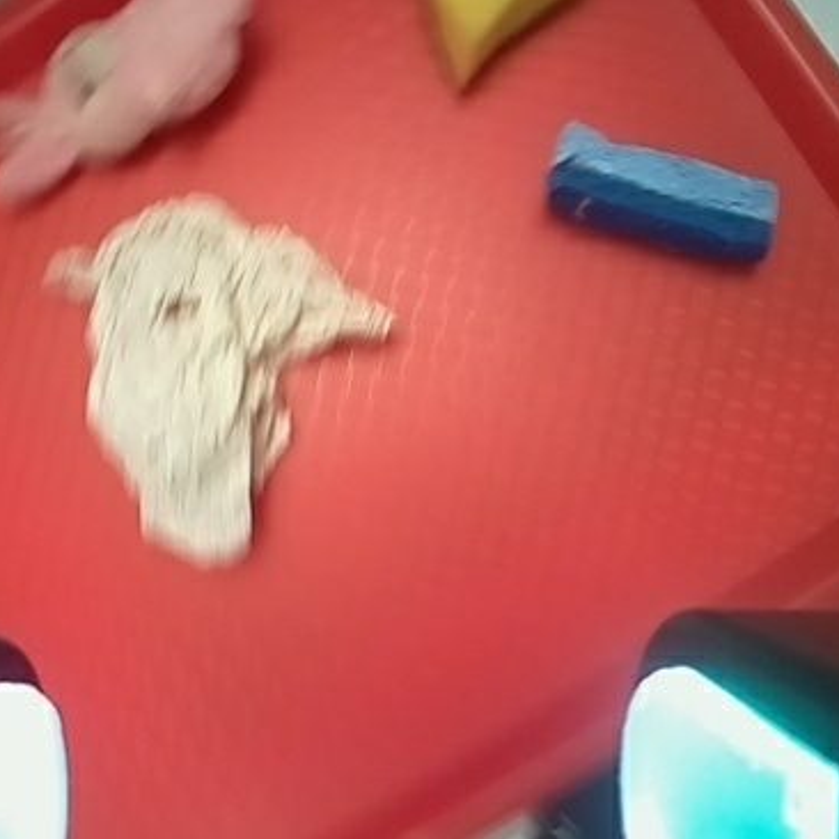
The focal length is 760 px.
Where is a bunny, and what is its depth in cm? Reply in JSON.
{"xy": [138, 72], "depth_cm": 22.2}
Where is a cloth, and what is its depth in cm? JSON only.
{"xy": [205, 301], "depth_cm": 21.6}
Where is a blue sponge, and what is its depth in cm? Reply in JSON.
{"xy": [688, 205], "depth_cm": 20.8}
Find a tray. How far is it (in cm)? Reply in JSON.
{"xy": [608, 434], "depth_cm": 22.9}
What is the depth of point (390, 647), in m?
0.231
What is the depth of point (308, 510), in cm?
23.5
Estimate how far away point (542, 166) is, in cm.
23.6
